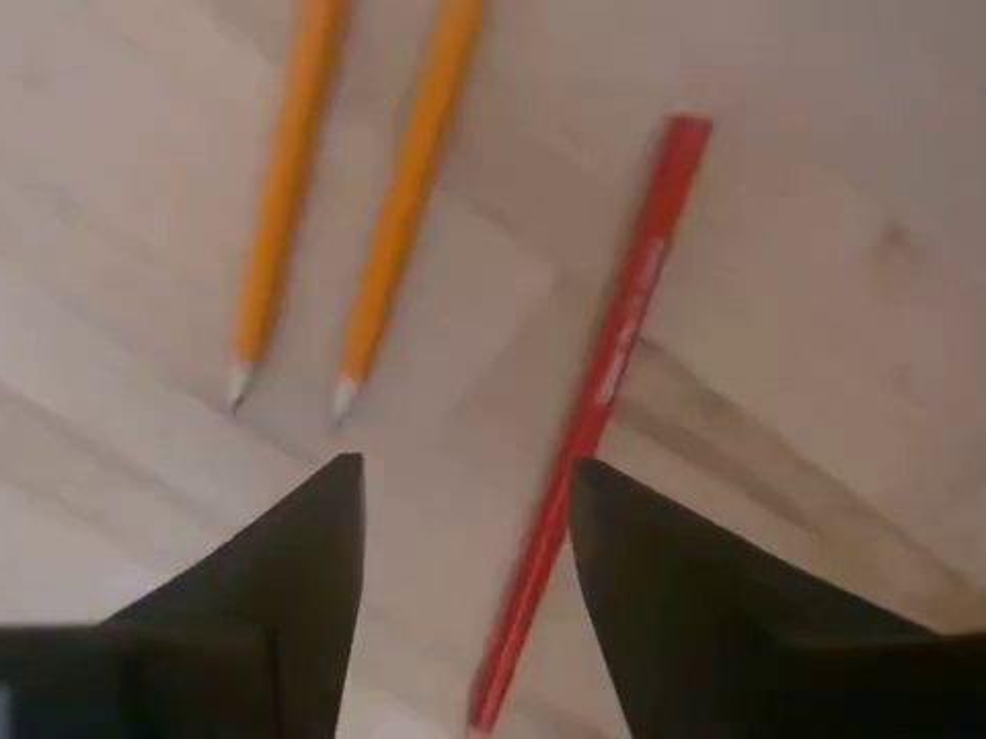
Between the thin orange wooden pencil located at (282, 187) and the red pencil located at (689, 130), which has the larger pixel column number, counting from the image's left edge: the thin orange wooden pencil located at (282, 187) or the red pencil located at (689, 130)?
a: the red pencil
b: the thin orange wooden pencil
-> a
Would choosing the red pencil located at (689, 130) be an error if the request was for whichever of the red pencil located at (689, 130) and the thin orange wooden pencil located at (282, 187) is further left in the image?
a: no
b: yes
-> b
